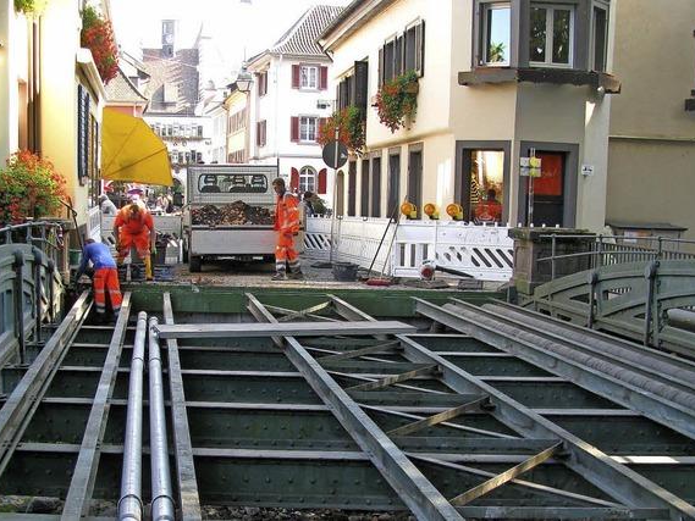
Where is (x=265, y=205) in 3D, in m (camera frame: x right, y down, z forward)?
(-1.69, -1.13, 21.60)

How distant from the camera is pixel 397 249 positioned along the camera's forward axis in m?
19.9

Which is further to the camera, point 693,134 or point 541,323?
point 693,134

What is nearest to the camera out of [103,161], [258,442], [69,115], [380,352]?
[258,442]

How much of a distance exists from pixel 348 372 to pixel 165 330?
1.89 metres

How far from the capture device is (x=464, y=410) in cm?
722

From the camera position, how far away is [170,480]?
17.3ft

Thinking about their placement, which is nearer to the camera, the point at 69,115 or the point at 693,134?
the point at 69,115

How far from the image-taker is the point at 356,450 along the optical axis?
21.0 ft

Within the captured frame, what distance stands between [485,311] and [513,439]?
581cm

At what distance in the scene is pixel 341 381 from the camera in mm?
8484

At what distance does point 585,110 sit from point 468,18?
10.0 feet

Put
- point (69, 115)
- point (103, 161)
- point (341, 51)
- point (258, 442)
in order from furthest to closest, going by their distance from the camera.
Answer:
point (341, 51) > point (103, 161) > point (69, 115) > point (258, 442)

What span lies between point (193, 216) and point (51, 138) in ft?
11.1

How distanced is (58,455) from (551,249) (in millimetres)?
8228

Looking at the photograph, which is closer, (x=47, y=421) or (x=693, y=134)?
(x=47, y=421)

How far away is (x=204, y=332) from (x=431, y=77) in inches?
584

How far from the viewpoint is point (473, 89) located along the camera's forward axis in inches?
851

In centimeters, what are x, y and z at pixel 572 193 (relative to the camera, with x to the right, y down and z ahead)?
(469, -140, 2192)

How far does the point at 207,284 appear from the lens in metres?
14.5

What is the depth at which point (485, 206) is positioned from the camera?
2204 cm

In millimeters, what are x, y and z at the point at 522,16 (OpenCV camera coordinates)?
(3444, -4817, 20703)

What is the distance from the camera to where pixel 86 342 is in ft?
34.7
